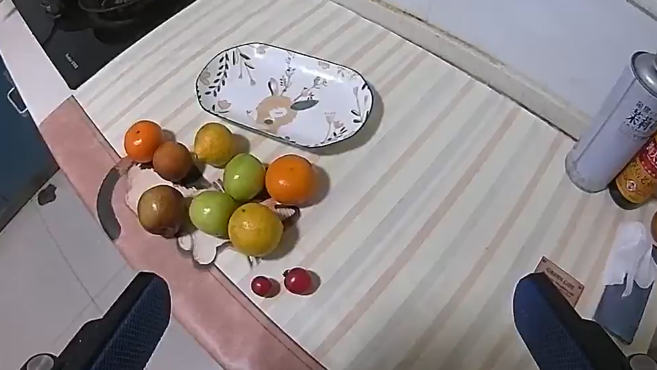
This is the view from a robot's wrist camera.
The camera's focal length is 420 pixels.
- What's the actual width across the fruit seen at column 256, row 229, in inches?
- Approx. 2.4 in
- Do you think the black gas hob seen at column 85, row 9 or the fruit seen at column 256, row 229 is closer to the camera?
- The fruit
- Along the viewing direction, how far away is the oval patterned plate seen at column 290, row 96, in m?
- Approx. 0.622 m
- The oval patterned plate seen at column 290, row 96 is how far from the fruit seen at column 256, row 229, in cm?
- Approx. 23.9 cm
